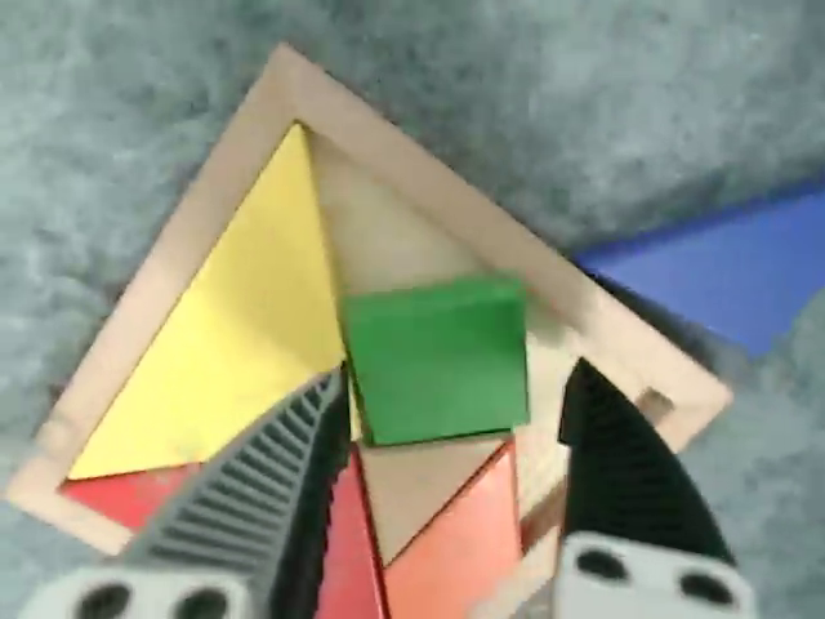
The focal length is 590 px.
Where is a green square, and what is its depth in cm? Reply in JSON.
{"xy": [438, 363], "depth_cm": 11.7}
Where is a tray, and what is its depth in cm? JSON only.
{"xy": [413, 174], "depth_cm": 10.3}
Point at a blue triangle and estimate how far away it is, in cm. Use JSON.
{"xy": [735, 265], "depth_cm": 10.8}
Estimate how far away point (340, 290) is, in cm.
11.8
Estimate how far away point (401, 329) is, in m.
0.114
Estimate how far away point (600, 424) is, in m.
0.102
